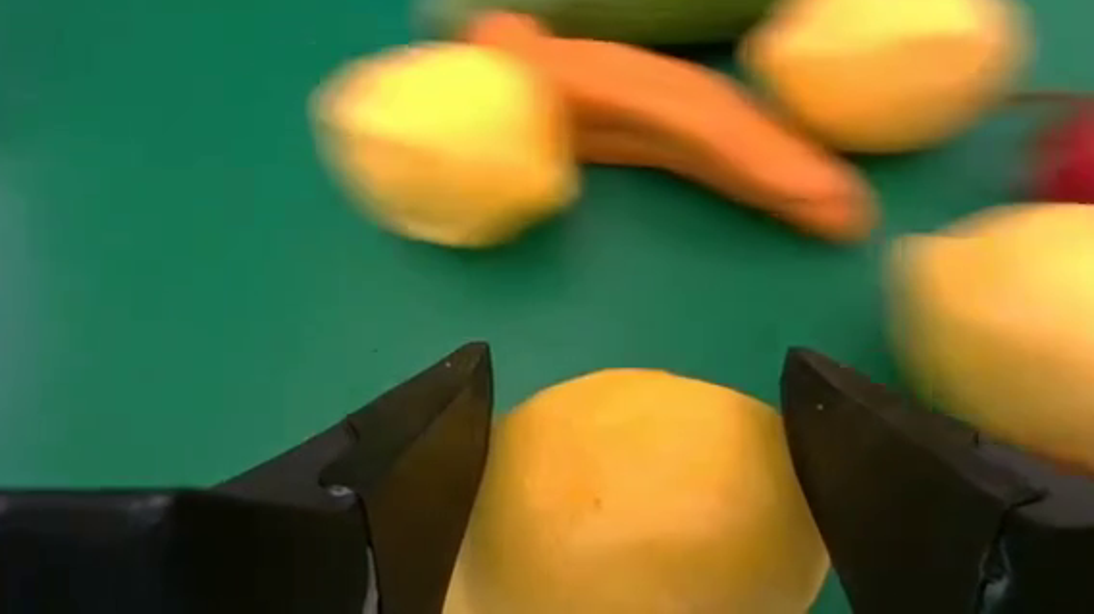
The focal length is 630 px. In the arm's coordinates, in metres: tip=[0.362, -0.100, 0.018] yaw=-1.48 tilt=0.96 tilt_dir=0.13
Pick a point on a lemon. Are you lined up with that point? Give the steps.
Lemon: pixel (634, 495)
Spot straight below the gripper: (625, 382)
Offset right in the picture ≈ 0.001 m
Offset up in the picture ≈ -0.021 m
Picture right, in the arm's axes = (cos(yaw), sin(yaw)) = (cos(-1.48), sin(-1.48)) = (0.091, -0.996)
Picture up, in the arm's axes = (-sin(yaw), cos(yaw)) = (0.996, 0.091)
Move = offset right × picture right + offset up × picture up = 0.001 × (0.091, -0.996) + (-0.021) × (0.996, 0.091) = (-0.021, -0.003) m
Goal = tip + move = (0.362, -0.100) + (-0.021, -0.003) = (0.341, -0.103) m
Distance to move = √((-0.021)² + (-0.003)²) = 0.021 m
Lined up (within 0.02 m)? 0.021 ≥ 0.02, so no
